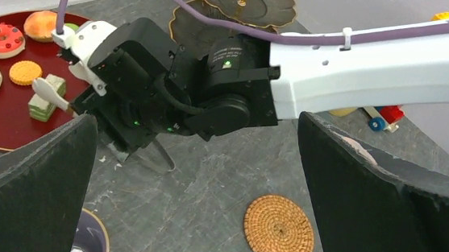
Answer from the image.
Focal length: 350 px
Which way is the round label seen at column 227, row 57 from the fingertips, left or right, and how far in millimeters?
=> Right: 26 millimeters
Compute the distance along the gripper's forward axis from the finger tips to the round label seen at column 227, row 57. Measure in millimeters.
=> 125 millimeters
